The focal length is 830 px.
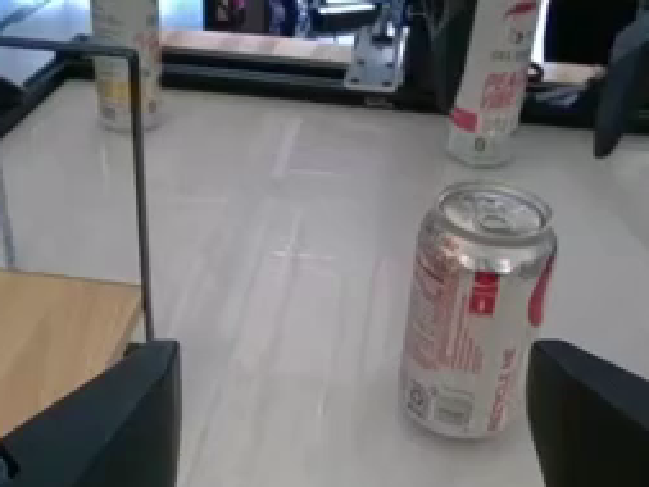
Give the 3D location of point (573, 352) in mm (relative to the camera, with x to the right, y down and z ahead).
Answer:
(30, 13, 102)

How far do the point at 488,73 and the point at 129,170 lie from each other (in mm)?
296

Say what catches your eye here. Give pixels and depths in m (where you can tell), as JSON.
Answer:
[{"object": "thin black rail", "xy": [139, 139]}, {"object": "Coke can", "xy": [480, 311], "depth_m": 0.382}]

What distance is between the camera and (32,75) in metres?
0.767

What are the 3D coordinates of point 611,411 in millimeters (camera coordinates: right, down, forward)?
(29, 17, 85)

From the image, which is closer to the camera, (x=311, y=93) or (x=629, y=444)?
(x=629, y=444)

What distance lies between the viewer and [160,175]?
662 mm

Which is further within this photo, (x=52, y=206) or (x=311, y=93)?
(x=311, y=93)

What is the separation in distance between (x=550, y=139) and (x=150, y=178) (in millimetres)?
366

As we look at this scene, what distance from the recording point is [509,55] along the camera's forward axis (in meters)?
0.658

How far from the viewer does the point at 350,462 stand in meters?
0.409

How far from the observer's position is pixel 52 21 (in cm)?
313.5

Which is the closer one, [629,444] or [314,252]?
[629,444]

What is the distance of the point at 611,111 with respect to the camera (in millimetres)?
399

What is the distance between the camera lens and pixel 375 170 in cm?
69.1

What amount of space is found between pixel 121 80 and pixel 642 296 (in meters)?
0.436

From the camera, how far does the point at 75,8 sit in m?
3.308

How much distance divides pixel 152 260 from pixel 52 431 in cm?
48.6
